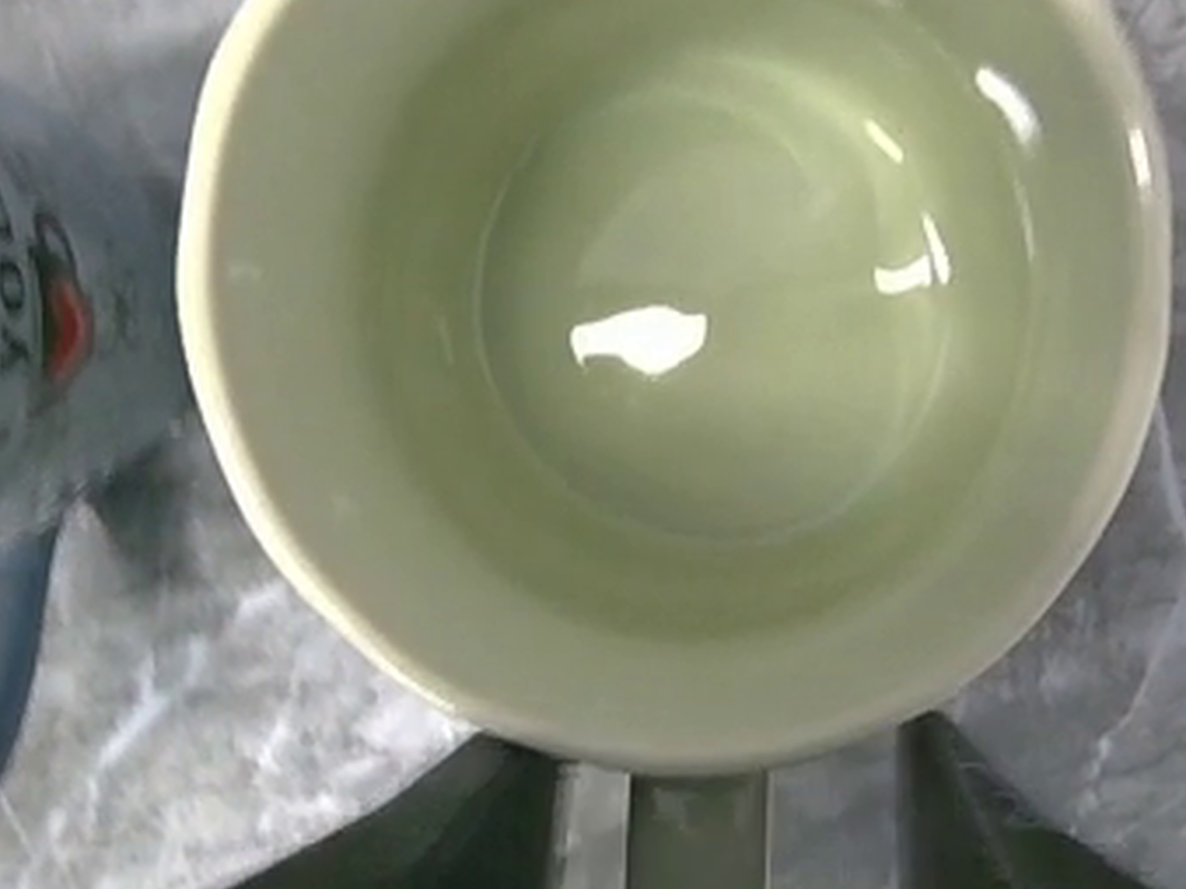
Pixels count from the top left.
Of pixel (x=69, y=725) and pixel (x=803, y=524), pixel (x=803, y=524) is higher.
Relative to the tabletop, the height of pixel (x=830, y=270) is 2.5 cm.
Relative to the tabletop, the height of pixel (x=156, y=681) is 0.0 cm.
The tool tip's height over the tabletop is 6.5 cm.
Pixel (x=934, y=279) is 3.1 cm above the tabletop.
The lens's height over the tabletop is 21.0 cm.
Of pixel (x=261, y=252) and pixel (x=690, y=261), pixel (x=690, y=261) is lower.
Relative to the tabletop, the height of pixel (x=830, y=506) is 2.5 cm.
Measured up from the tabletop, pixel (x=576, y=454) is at 2.4 cm.
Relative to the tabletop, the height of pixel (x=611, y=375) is 2.4 cm.
